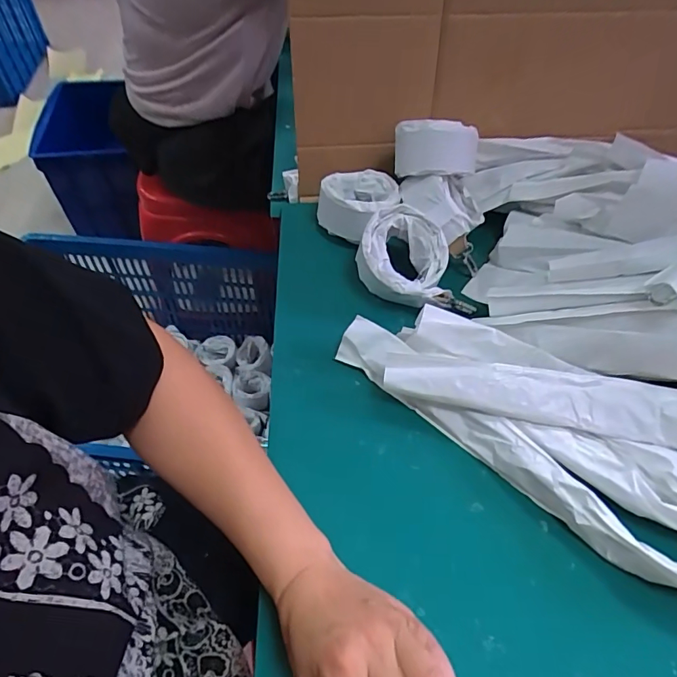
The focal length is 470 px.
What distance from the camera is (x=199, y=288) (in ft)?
3.81

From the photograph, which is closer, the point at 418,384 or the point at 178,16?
the point at 418,384

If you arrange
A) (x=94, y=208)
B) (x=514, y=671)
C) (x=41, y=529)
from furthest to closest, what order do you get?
(x=94, y=208) > (x=514, y=671) > (x=41, y=529)

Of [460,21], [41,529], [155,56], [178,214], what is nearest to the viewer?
[41,529]

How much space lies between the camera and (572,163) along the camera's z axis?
0.54 metres

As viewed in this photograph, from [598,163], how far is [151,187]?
921 millimetres

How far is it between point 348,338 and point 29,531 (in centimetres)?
30.1

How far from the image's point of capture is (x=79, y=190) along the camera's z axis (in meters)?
1.67

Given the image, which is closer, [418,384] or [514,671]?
[514,671]

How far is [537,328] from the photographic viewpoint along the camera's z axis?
1.447ft

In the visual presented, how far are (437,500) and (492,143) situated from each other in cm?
43.1

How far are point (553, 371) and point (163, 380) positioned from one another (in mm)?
320

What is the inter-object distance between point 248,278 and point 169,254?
195 millimetres

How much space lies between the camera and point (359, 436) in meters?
0.43

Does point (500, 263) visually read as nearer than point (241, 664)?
No

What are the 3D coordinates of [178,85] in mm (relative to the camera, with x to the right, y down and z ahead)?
(-282, -444, 822)

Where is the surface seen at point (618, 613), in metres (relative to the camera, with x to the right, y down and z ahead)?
(0.206, 0.202, 0.344)

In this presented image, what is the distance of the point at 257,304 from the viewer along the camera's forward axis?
3.860 ft

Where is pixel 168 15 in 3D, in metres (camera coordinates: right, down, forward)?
(-0.269, -0.513, 0.742)

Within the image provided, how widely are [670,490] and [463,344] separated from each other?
0.646ft

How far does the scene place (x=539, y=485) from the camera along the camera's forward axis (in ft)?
1.23

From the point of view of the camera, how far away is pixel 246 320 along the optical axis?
123.8 cm

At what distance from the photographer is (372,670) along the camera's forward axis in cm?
25.2
